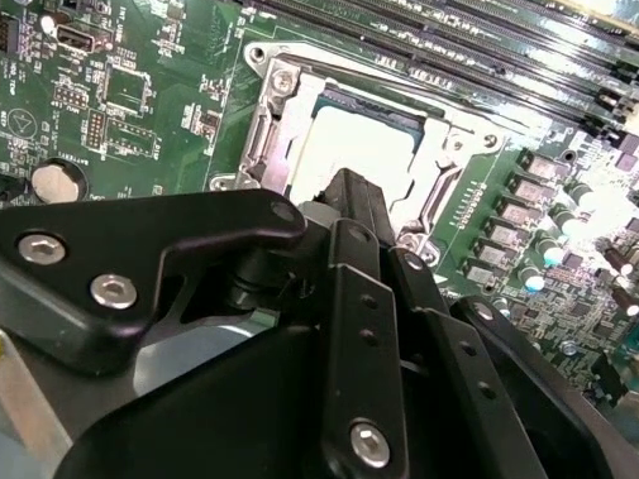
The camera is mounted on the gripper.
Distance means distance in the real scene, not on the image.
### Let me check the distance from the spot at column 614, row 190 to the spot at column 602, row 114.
Close to 3.7 centimeters.

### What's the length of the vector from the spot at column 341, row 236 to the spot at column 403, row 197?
They're about 9.1 centimeters apart.

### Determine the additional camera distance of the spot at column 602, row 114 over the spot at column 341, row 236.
Roughly 6.3 centimeters farther from the camera.

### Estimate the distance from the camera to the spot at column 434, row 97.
It's roughly 18.7 centimeters from the lens.

